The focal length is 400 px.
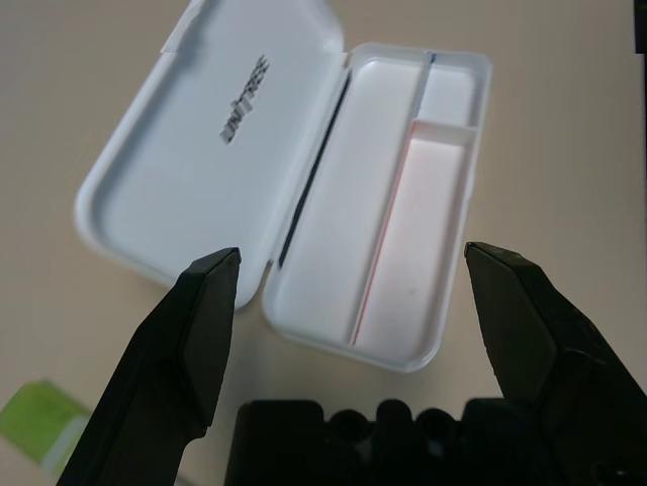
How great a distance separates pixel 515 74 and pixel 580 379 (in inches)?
9.50

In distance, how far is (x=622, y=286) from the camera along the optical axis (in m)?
0.19

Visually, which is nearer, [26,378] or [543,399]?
[543,399]

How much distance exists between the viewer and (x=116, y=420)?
65mm

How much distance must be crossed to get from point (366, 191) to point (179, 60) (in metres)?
0.11

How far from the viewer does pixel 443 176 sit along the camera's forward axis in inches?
8.79

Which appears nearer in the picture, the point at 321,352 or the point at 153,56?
the point at 321,352

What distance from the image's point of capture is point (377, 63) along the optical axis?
0.26 meters

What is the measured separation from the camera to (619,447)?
0.06m

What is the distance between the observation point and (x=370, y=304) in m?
0.19

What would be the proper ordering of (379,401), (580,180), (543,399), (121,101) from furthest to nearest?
(121,101) > (580,180) > (379,401) > (543,399)

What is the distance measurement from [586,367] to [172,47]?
0.17 meters

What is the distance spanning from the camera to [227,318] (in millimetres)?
111

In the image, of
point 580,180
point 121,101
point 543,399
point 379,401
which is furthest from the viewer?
point 121,101

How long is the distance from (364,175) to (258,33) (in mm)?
91

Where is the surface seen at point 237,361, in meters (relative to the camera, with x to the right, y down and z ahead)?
(-0.042, 0.056, 0.189)

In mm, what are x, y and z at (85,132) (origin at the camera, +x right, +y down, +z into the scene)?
(-158, -74, 258)

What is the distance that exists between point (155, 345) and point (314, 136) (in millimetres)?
177

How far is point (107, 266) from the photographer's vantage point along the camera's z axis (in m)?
0.21

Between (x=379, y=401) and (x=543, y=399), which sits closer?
(x=543, y=399)

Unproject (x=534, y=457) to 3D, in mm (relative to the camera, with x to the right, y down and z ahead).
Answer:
(29, 30, 55)

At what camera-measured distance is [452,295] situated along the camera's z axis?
0.645ft

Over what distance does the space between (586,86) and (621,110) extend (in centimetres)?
2.5
